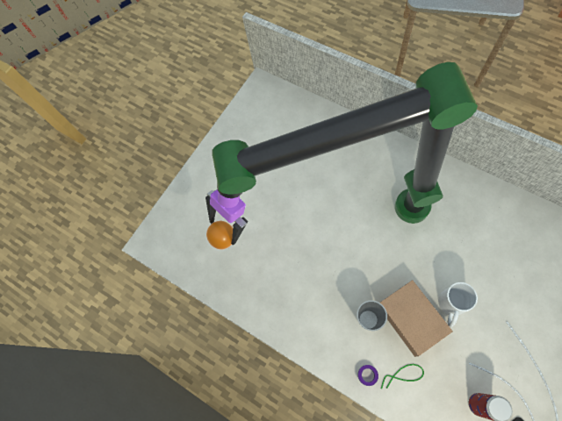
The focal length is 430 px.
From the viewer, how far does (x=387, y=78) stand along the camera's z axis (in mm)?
1141

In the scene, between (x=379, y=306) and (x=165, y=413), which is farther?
(x=165, y=413)

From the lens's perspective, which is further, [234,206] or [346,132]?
[234,206]

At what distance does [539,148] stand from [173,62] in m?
1.86

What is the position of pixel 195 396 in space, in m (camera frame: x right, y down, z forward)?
(-0.340, 0.738, 1.724)

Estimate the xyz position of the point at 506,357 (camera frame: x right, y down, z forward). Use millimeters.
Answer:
(562, 367, 1081)

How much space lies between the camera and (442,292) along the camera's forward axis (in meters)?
1.13

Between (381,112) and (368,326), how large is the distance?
62.5cm

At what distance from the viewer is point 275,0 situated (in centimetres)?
240.1

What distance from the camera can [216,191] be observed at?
3.114 ft

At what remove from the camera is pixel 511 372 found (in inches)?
42.06

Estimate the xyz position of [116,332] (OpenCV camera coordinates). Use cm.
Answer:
(-70.0, 52.1, 184.4)

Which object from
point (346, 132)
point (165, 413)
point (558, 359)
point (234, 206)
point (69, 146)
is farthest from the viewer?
point (69, 146)

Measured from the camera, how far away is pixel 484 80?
210.5 cm

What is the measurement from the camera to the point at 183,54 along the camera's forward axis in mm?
2328

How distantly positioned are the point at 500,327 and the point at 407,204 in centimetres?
38.8

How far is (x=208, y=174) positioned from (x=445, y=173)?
2.317ft

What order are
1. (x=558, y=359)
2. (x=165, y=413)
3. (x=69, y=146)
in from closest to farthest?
(x=558, y=359) < (x=165, y=413) < (x=69, y=146)

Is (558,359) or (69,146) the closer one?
(558,359)

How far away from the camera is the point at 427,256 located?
1.19 meters

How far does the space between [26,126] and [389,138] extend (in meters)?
1.92

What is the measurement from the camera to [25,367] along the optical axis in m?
0.98

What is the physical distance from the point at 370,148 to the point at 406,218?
25.1 cm
